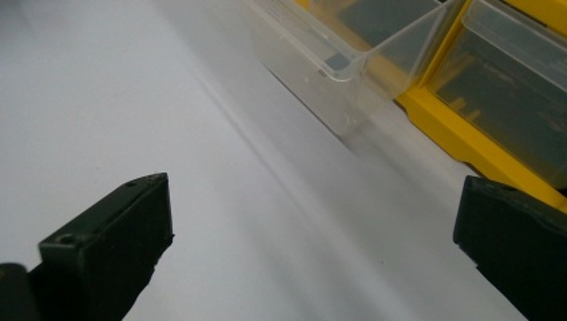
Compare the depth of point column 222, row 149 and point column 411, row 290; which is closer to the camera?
The nearer to the camera, of point column 222, row 149 and point column 411, row 290, is point column 411, row 290.

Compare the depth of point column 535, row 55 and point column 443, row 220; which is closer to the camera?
The nearer to the camera, of point column 535, row 55 and point column 443, row 220, is point column 535, row 55.

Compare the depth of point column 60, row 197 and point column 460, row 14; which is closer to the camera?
The nearer to the camera, of point column 60, row 197 and point column 460, row 14, is point column 460, row 14.

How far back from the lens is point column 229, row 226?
By my estimate, point column 229, row 226 is 8.2 inches from the camera.

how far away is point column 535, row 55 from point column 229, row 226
Point column 229, row 226 and point column 535, row 55 are 8.0 inches apart.

